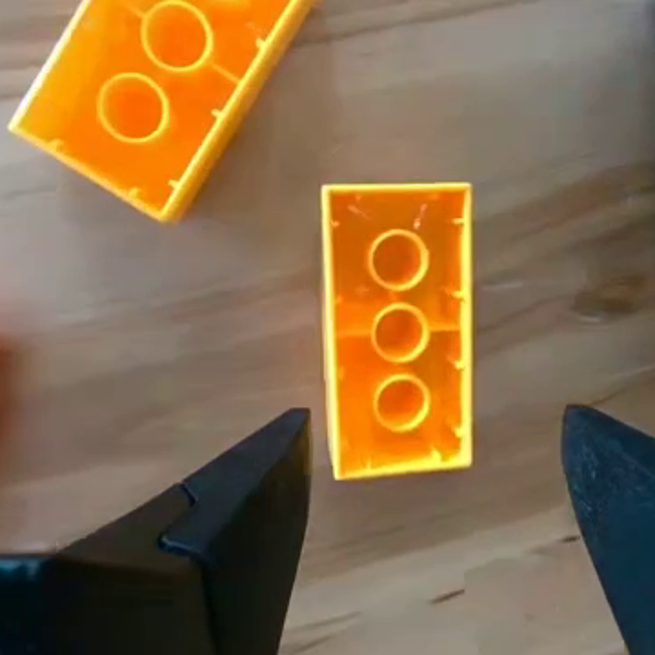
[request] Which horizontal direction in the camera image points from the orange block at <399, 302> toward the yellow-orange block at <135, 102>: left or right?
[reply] left
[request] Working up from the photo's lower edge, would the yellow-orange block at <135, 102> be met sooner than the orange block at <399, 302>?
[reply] no
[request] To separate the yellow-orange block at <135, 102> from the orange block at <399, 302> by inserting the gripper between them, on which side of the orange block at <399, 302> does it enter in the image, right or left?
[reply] left
